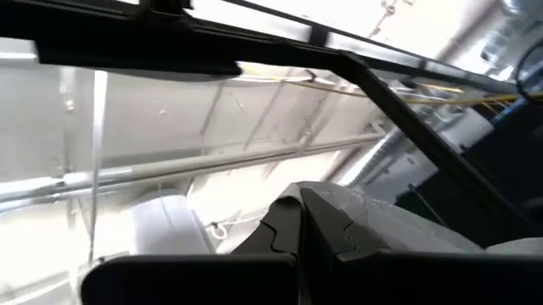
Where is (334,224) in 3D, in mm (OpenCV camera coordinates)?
(16, 19, 74)

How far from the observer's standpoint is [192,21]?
0.334 metres

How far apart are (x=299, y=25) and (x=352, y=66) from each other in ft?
1.486

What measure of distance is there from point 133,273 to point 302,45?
457 mm

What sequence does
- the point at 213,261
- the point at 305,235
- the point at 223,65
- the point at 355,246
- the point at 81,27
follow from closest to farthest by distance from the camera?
the point at 213,261 < the point at 355,246 < the point at 305,235 < the point at 81,27 < the point at 223,65

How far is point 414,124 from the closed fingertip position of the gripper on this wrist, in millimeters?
361

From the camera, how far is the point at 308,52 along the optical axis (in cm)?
45.2

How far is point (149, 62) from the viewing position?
1.075 feet

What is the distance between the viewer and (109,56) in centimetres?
30.0

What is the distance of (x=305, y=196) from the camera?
9.5cm

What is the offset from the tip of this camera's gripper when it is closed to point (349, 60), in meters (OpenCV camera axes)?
(0.116, -0.177, 0.360)

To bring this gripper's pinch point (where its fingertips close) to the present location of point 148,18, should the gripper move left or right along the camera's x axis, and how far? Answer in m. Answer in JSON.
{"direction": "left", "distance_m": 0.150}

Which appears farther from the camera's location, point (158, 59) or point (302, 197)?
point (158, 59)

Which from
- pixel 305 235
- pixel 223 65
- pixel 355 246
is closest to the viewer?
pixel 355 246

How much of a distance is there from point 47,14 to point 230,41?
7.57 inches

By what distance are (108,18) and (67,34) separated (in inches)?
1.64

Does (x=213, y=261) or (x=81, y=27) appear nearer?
(x=213, y=261)

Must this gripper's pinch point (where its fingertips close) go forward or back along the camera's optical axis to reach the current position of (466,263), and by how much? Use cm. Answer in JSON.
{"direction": "back", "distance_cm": 7.4}

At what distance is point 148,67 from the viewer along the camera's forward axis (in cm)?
33.0

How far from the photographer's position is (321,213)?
3.19 inches

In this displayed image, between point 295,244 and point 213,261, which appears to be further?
point 295,244

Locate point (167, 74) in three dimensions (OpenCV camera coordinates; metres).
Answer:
(-0.137, -0.101, 0.350)

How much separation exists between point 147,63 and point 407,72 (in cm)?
122.8

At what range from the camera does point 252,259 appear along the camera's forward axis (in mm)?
37

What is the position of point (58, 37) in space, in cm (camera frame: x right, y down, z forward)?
(-21.4, -11.5, 27.0)

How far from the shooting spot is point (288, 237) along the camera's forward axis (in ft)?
0.220
